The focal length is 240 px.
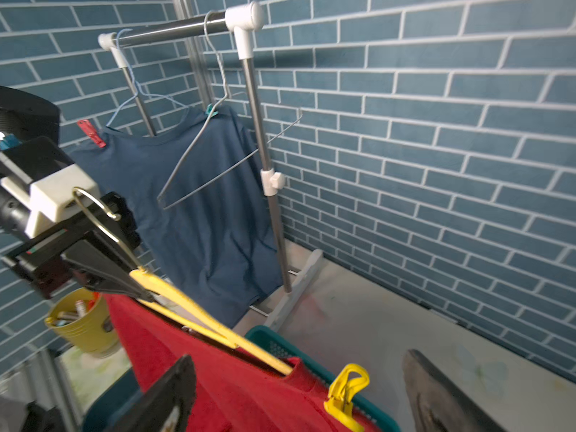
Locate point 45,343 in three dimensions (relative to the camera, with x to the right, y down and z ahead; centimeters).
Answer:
(-69.8, 34.2, 70.4)

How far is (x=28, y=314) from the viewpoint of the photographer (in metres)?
0.660

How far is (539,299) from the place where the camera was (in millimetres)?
474

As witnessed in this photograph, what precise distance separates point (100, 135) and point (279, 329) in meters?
0.611

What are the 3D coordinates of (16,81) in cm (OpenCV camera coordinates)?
(-57.8, -26.7, 54.2)

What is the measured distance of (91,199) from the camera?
0.226m

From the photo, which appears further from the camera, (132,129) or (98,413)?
(132,129)

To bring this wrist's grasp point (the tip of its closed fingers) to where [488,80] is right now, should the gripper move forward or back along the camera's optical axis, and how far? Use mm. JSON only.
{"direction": "forward", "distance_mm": 290}

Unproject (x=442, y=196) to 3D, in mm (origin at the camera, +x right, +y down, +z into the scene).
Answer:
(331, -37, 512)

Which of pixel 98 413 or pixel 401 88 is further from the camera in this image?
pixel 98 413

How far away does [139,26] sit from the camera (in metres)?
0.668

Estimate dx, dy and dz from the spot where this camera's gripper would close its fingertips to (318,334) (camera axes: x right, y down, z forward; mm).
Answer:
(80, 245, 550)

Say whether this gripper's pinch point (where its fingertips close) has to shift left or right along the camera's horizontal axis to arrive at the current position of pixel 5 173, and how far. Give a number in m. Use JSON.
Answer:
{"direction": "left", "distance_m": 0.249}

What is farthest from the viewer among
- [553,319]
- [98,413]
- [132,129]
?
[132,129]

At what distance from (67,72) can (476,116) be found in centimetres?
87.4

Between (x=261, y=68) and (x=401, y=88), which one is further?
(x=261, y=68)

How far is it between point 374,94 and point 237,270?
1.935 feet

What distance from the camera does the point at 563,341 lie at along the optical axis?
47.4 cm

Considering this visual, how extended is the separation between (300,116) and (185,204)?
0.387 metres

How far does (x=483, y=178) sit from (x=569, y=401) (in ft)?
1.574

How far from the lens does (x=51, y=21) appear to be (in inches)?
21.70

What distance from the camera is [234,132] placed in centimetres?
68.3

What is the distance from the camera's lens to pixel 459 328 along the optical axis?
615mm

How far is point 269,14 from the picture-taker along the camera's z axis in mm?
570

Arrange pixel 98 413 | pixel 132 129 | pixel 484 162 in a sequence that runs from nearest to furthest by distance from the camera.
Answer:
pixel 484 162
pixel 98 413
pixel 132 129

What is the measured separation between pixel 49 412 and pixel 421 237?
3.093ft

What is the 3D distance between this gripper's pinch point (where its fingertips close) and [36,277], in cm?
23.4
